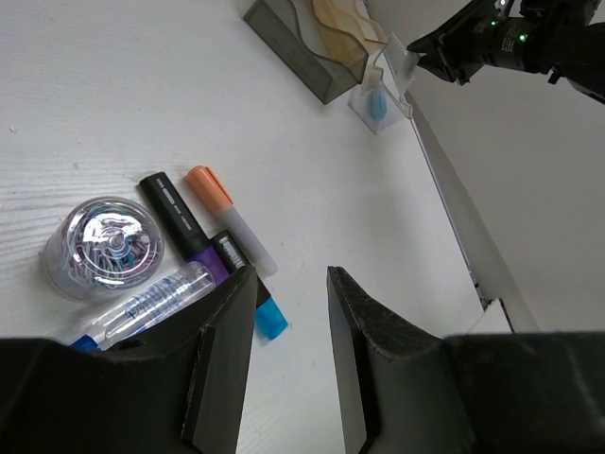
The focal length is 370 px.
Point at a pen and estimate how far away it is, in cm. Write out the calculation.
Pixel: (202, 180)
Endpoints: (194, 168), (270, 275)
Size in pixels = sqrt((270 - 194)^2 + (275 - 168)^2) = 131 px
Actual size: about 11.7 cm
Distance = focal length * actual size / size in pixels = 370 * 11.7 / 131 = 33.0 cm
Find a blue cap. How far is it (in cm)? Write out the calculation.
Pixel: (271, 322)
Endpoints: (258, 326), (281, 312)
Size in pixels = sqrt((281 - 258)^2 + (326 - 312)^2) = 27 px
Actual size: about 2.3 cm
Distance = focal length * actual size / size in pixels = 370 * 2.3 / 27 = 31.5 cm
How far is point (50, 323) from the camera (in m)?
0.228
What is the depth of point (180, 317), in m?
0.092
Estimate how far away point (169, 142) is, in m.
0.326
